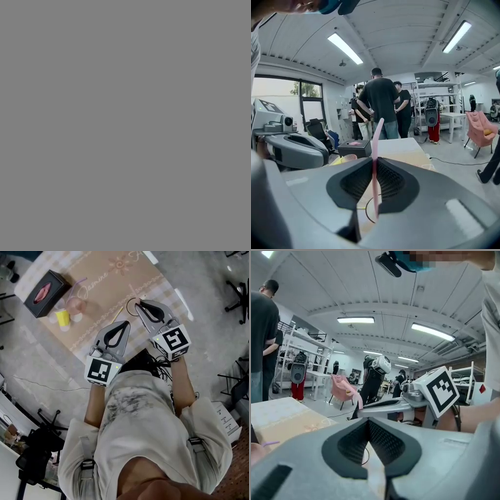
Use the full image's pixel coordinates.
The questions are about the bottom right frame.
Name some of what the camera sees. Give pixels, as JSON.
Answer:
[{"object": "pink cup", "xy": [251, 454]}]

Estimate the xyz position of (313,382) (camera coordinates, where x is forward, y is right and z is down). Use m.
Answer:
(2.577, -2.311, 0.273)

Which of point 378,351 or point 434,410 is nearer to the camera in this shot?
point 434,410

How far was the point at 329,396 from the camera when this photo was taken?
8.428 feet

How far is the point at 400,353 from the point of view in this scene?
469.6 cm

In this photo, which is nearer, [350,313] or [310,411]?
[310,411]

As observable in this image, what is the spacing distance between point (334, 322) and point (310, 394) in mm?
3023

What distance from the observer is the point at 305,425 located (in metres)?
0.274

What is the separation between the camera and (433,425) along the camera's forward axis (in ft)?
0.396

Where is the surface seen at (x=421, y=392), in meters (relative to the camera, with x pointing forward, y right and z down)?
(0.142, 0.085, 0.030)

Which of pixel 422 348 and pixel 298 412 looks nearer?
pixel 298 412

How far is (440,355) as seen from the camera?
3612 mm

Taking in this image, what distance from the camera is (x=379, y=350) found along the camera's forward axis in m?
4.786

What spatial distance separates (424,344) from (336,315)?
3.735 m

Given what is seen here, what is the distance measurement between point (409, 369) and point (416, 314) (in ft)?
12.030

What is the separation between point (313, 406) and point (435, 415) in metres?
2.380

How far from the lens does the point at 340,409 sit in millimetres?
1939

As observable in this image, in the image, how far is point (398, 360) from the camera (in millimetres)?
4793
